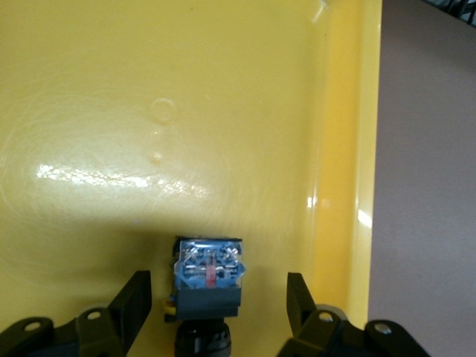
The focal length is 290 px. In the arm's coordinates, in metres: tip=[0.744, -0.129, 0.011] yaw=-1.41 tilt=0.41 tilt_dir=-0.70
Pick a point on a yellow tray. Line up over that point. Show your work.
Yellow tray: pixel (159, 120)
Going straight down, the gripper lands at: (220, 284)
Gap right in the image ≈ -0.036 m
Gap up in the image ≈ 0.096 m
Image right, in the arm's axes = (cos(yaw), sin(yaw)) = (cos(-1.41), sin(-1.41)) = (0.160, -0.987)
Image up, in the arm's axes = (-sin(yaw), cos(yaw)) = (0.987, 0.160)
Move = gap right · image right + gap up · image up = -0.036 · (0.160, -0.987) + 0.096 · (0.987, 0.160) = (0.089, 0.051) m
Goal = tip + move = (0.744, -0.129) + (0.089, 0.051) = (0.833, -0.078) m
Distance to move = √(0.089² + 0.051²) = 0.103 m
Lined up already (within 0.02 m)? 0.103 ≥ 0.02, so no
